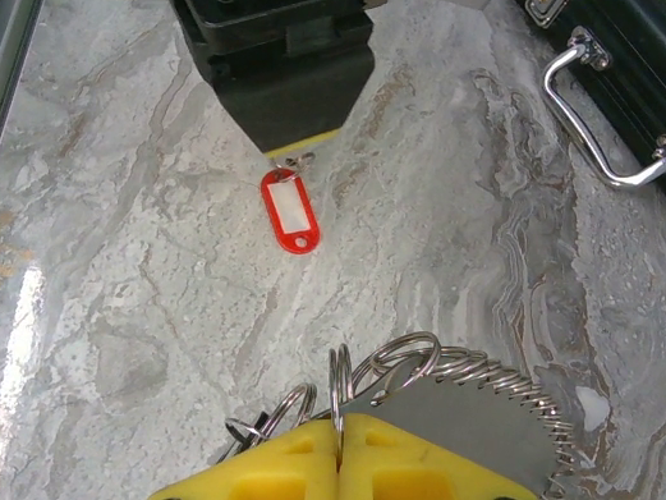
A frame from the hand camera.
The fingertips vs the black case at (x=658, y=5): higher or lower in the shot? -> lower
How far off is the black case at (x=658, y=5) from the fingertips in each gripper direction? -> 8.0 inches to the right; 3.2 inches up; 10.9 inches forward
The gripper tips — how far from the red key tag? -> ~6.9 inches
